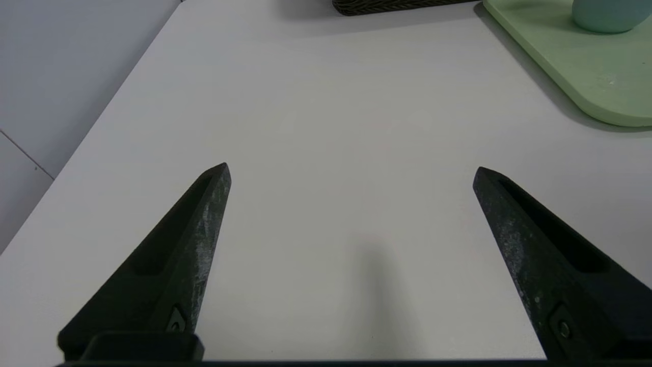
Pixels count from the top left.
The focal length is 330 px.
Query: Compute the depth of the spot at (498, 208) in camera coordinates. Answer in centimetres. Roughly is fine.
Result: 11 cm
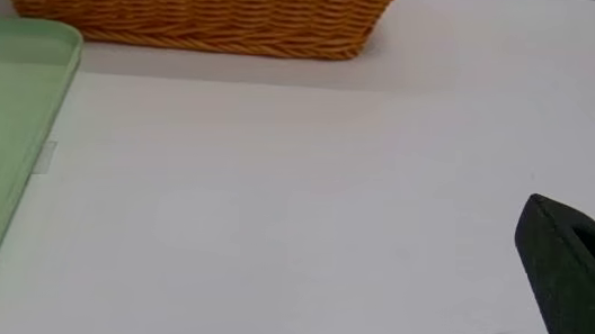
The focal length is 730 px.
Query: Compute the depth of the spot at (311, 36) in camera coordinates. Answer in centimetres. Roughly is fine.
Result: 48 cm
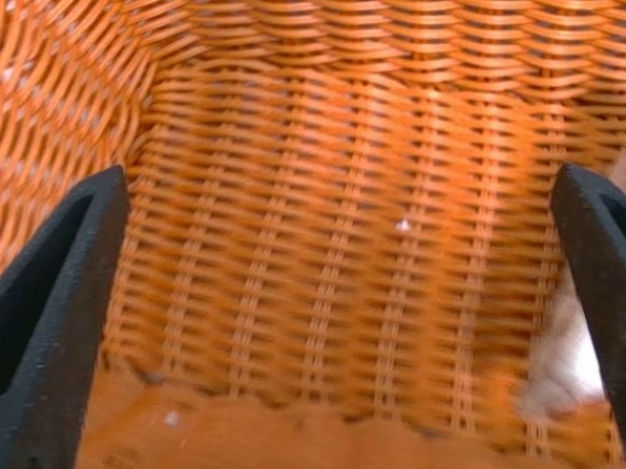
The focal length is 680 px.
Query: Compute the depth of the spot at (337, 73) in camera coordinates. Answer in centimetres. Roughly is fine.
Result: 26 cm
